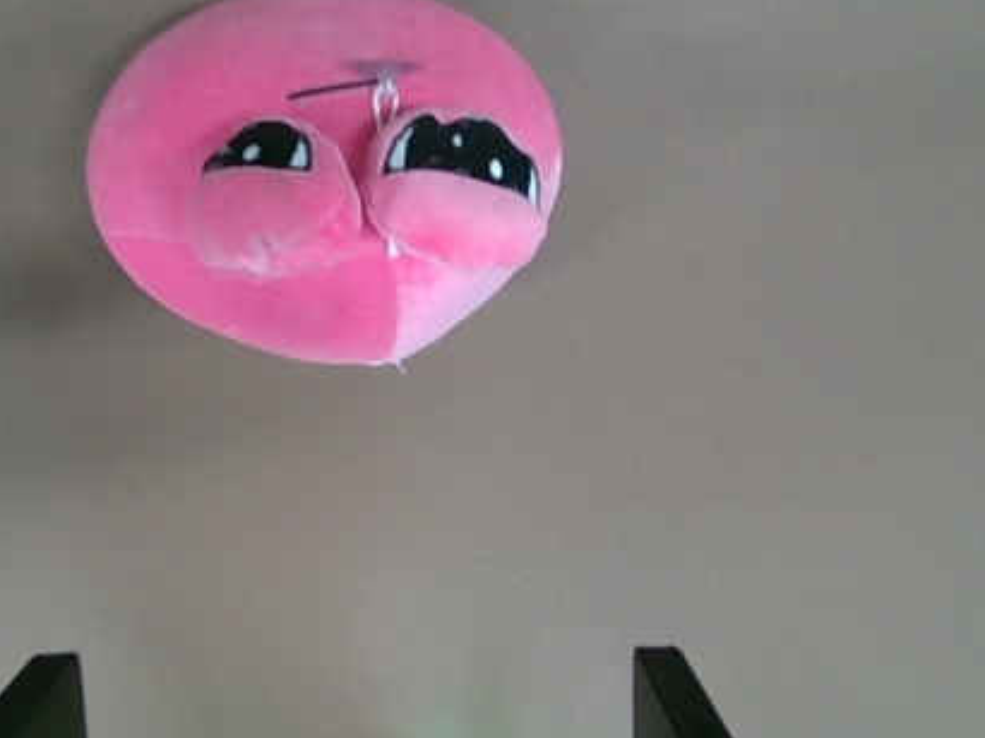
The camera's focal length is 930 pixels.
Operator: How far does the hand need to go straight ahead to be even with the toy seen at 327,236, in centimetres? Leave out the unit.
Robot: 10.1
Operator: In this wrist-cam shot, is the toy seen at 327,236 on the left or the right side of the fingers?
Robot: left
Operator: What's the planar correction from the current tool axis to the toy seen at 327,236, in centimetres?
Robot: 1.4 to the left, 7.2 up
